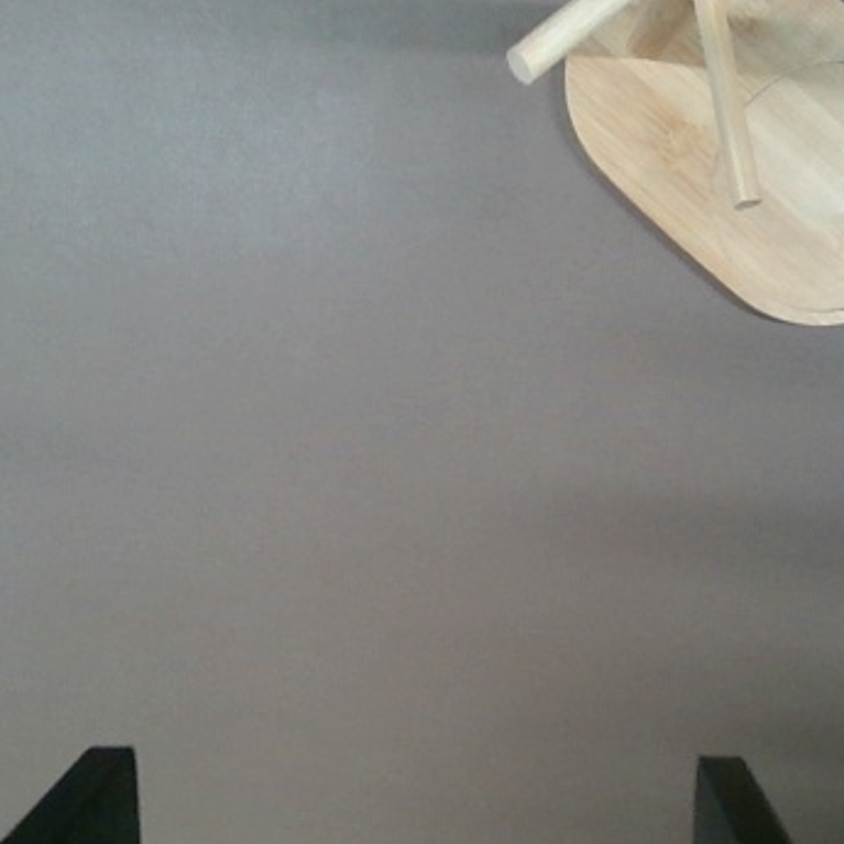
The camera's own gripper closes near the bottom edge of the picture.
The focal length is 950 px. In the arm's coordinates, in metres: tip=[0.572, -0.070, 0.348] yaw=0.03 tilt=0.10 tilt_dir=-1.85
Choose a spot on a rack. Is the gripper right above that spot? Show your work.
Rack: pixel (776, 155)
Going straight down, the gripper lands at: (478, 442)
Gap right in the image: about 0.152 m
Gap up in the image: about 0.144 m
Image right, in the arm's axes = (cos(yaw), sin(yaw)) = (cos(0.03), sin(0.03)) = (1.000, 0.030)
Image up, in the arm's axes = (-sin(yaw), cos(yaw)) = (-0.030, 1.000)
Move = gap right * image right + gap up * image up = 0.152 * (1.000, 0.030) + 0.144 * (-0.030, 1.000) = (0.148, 0.149) m
Goal = tip + move = (0.572, -0.070) + (0.148, 0.149) = (0.720, 0.079) m
Length of the move = sqrt(0.148^2 + 0.149^2) = 0.210 m
Lined up (within 0.02 m)? 0.210 >= 0.02, so no
